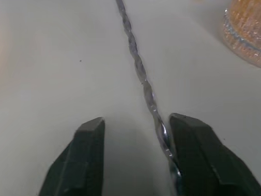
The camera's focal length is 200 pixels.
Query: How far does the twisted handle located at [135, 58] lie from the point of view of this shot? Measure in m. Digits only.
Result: 0.130
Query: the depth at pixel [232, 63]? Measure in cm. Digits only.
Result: 13.3
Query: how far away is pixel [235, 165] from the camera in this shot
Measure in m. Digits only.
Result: 0.063
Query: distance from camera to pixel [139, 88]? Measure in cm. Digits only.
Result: 11.7
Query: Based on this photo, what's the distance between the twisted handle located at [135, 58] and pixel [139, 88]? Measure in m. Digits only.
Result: 0.024
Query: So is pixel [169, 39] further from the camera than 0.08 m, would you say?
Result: yes
